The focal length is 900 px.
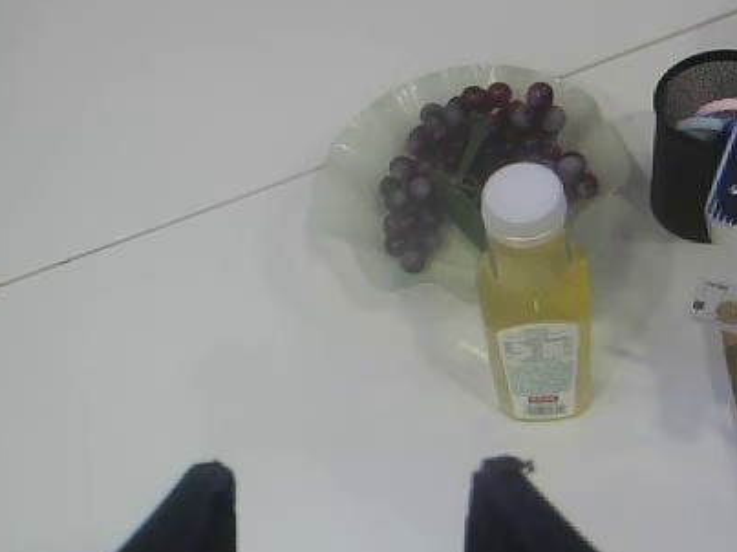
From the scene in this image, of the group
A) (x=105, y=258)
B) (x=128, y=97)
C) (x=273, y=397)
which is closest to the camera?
(x=273, y=397)

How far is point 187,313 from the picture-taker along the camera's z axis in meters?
0.698

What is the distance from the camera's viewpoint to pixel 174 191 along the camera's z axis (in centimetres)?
77.5

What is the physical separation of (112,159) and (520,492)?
2.499 feet

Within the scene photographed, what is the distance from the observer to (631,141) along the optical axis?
27.66 inches

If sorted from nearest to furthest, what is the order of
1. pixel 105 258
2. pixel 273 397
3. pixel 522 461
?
pixel 522 461 < pixel 273 397 < pixel 105 258

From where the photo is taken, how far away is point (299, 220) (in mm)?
727

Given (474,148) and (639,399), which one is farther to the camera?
(474,148)

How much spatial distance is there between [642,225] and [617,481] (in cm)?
19.5

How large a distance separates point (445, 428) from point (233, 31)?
475 millimetres

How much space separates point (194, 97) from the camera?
2.743 ft

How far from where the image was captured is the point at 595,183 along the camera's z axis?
2.095 ft

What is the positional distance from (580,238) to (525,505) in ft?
1.754

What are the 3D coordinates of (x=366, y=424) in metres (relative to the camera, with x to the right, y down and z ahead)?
(-0.001, 0.102, 0.614)

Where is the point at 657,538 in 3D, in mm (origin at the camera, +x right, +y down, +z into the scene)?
(169, 154, 535)

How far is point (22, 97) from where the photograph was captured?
889 mm

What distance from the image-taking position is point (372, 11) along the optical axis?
849 millimetres

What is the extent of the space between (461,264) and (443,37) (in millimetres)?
254

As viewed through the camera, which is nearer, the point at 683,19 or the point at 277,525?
the point at 277,525

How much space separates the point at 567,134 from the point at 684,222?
10.3cm

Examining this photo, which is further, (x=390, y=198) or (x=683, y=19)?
(x=683, y=19)

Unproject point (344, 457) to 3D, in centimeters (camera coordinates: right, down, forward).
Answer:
(-1.6, 12.2, 60.3)

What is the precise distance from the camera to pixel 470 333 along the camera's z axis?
636mm
